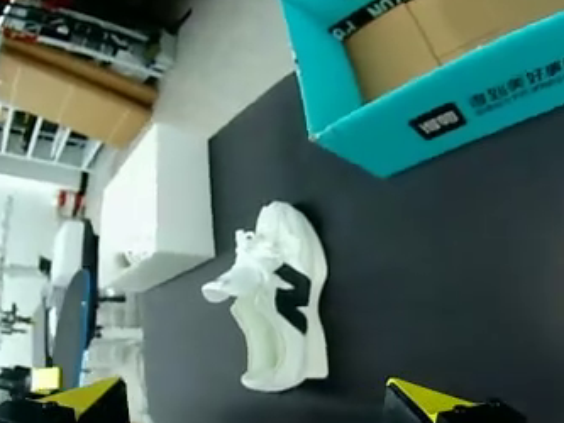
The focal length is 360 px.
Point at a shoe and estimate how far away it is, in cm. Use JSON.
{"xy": [273, 300], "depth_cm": 48.9}
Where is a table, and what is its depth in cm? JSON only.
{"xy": [256, 401], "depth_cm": 61.9}
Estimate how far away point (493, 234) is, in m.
0.350
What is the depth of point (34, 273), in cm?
374.3
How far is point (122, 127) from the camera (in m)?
3.390
